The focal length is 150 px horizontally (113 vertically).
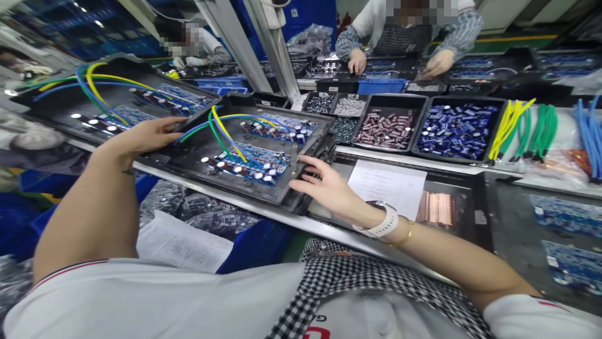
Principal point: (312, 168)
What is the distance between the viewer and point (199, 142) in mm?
357

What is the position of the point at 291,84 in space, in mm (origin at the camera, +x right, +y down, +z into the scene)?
(-89, -468, 621)

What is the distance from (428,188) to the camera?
0.50 m

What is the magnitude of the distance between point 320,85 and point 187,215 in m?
0.86

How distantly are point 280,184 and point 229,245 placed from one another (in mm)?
414

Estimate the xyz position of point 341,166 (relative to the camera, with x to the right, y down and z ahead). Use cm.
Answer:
(11.5, -0.8, 59.1)

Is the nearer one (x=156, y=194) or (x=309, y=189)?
(x=309, y=189)

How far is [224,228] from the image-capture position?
50.4 centimetres

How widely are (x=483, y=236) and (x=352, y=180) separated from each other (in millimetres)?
322

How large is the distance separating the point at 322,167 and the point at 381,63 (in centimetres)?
102.7

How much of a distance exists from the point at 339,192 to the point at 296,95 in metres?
0.69

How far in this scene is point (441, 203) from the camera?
455mm

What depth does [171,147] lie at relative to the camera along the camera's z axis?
1.060 feet

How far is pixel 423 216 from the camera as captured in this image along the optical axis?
0.42 metres

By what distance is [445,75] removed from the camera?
668 mm

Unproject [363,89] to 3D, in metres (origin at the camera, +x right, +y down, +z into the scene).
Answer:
(0.196, -0.407, 0.571)

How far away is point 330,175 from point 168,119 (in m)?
0.36

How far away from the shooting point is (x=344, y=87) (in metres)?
0.61

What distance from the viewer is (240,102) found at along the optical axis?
0.41 metres
